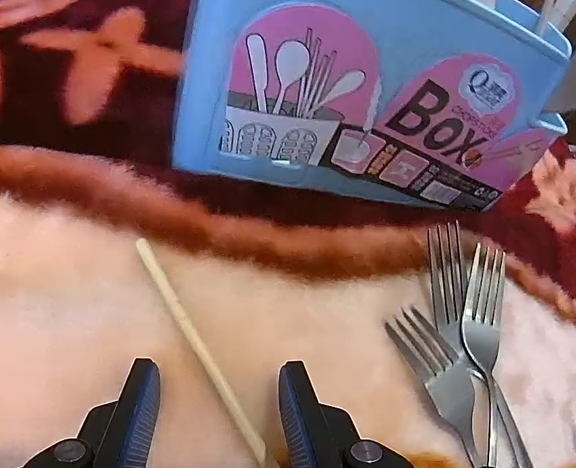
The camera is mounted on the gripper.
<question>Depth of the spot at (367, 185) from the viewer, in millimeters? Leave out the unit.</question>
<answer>186</answer>
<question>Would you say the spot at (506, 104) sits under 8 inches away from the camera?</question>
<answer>yes</answer>
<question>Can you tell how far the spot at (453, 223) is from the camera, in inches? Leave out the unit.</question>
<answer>8.0</answer>
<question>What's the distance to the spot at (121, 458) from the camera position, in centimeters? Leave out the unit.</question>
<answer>7.0</answer>
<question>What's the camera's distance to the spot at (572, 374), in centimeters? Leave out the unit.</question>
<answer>18.1</answer>
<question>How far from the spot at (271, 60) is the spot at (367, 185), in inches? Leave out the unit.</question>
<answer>3.0</answer>
